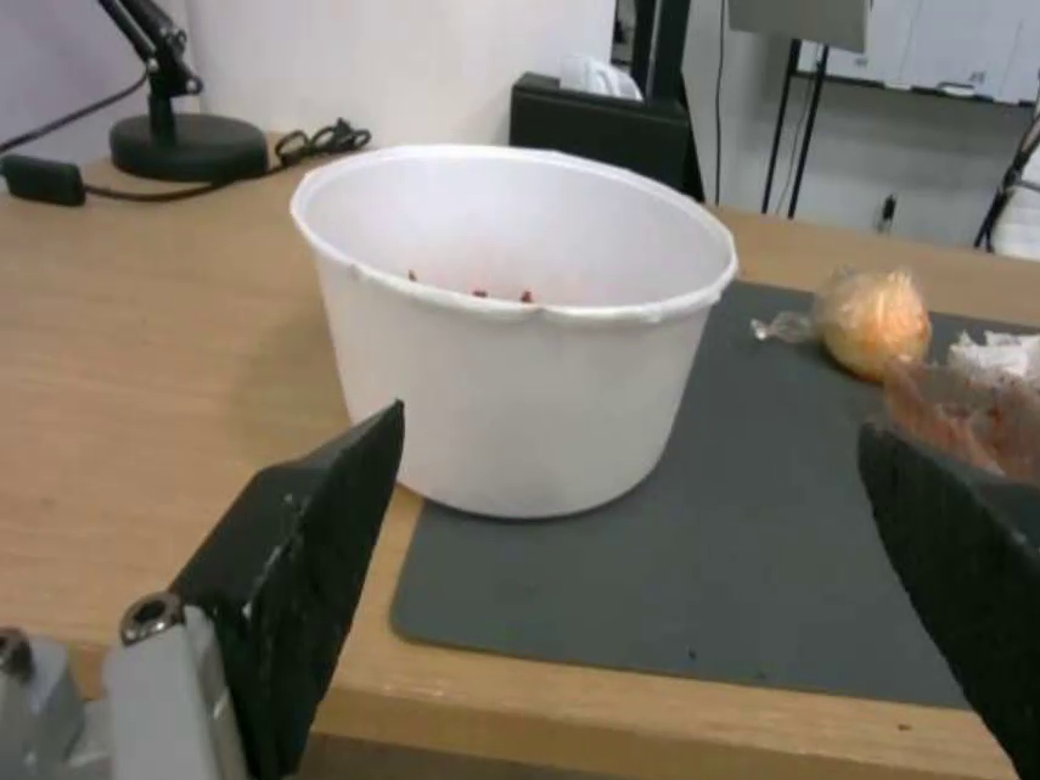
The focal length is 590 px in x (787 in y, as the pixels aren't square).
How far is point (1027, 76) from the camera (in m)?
2.708
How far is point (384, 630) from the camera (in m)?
0.246
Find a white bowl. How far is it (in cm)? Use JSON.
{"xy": [541, 405], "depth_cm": 25.8}
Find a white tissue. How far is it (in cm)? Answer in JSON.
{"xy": [1035, 360], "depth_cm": 45.9}
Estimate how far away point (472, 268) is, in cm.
42.1
